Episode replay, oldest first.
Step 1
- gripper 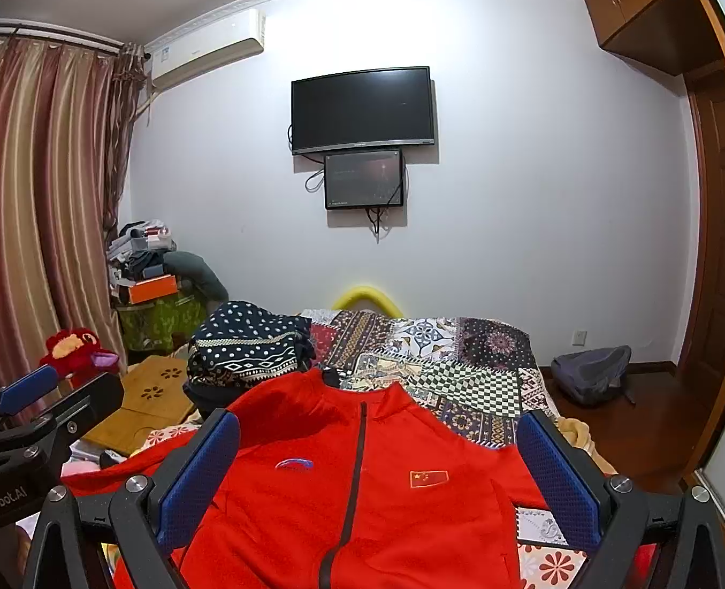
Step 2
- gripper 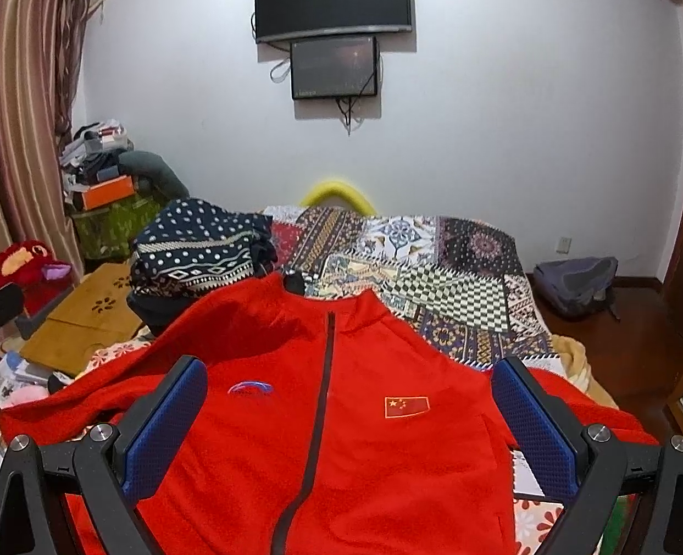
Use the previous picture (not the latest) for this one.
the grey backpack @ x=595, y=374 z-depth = 4 ft
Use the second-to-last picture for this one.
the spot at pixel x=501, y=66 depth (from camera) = 4 ft
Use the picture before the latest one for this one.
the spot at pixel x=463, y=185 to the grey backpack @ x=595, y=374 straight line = 4 ft
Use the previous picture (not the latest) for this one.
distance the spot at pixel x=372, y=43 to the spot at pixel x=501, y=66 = 2 ft
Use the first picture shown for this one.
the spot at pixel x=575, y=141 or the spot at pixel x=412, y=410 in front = the spot at pixel x=412, y=410
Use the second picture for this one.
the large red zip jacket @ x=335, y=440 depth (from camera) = 1 ft
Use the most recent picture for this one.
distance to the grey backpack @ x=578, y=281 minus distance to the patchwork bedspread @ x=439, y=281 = 2 ft
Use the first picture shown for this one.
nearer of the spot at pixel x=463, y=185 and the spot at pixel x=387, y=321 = the spot at pixel x=387, y=321
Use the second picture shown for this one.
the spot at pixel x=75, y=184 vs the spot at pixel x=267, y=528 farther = the spot at pixel x=75, y=184
